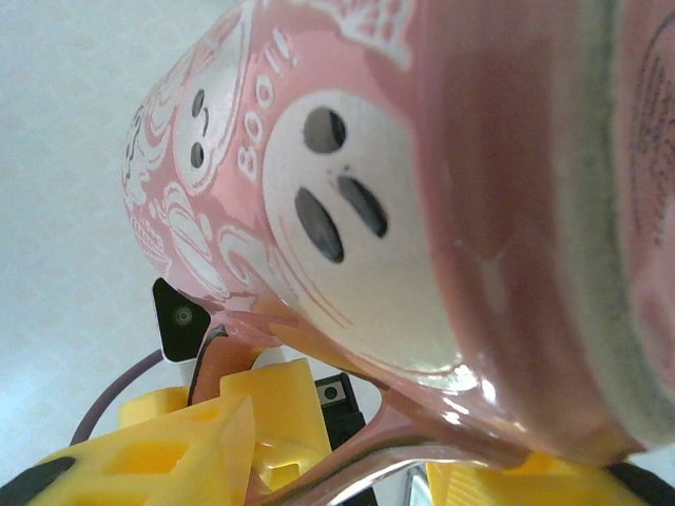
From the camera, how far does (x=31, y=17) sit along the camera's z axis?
42.9 cm

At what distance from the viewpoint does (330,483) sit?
0.077 meters

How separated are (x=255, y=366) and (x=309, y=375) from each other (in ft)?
0.057

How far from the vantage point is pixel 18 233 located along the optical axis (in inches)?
18.58

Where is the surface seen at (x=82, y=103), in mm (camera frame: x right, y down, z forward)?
(-323, -194, 521)

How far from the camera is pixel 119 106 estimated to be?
55.3 cm

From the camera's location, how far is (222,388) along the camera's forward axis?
0.108 metres

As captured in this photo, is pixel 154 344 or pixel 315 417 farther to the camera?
pixel 154 344

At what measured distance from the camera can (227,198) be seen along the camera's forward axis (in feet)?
0.251

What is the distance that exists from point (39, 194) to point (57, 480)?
21.51 inches

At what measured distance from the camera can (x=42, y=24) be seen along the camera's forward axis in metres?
0.443

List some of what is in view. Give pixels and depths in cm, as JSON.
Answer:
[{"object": "handle", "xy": [422, 448], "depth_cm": 7.1}]

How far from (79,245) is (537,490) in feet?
1.871

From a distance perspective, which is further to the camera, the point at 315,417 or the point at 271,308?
the point at 315,417

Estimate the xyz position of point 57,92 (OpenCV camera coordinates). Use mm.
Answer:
(-338, -199, 497)

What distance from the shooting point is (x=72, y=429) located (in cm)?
46.5

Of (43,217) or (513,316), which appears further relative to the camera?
(43,217)

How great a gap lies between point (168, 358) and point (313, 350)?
0.413 feet
